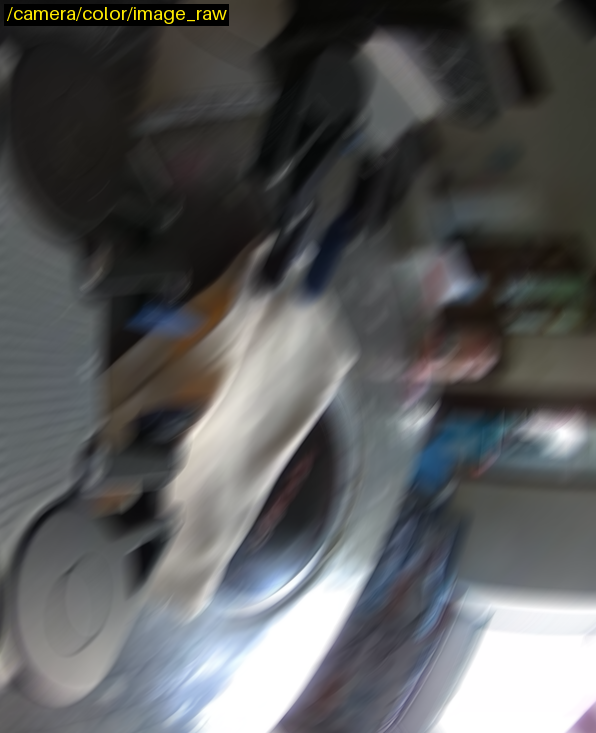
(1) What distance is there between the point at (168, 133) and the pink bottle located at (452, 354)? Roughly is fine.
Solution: 0.6 metres
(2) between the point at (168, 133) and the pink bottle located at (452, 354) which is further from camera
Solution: the pink bottle located at (452, 354)
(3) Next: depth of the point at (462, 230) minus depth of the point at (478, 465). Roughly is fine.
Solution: 0.9 metres
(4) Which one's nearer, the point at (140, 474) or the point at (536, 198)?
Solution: the point at (140, 474)
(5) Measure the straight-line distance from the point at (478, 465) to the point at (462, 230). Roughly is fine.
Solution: 3.2 metres
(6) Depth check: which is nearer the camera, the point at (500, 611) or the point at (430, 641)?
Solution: the point at (430, 641)
